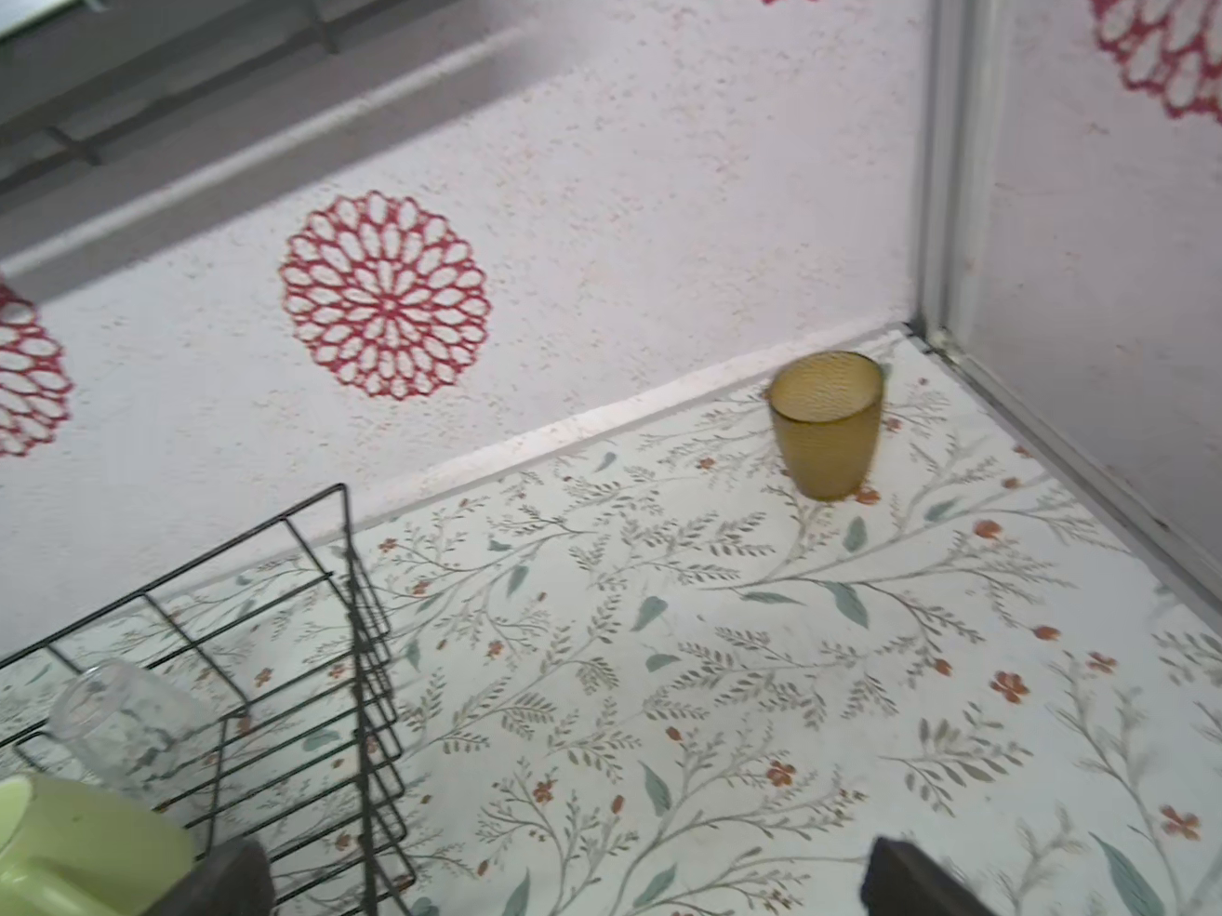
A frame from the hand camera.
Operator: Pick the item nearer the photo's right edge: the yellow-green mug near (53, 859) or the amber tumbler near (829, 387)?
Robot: the amber tumbler
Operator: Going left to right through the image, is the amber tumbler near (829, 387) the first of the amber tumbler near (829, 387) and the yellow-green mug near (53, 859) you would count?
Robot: no
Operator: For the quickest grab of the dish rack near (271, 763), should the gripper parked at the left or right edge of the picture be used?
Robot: left
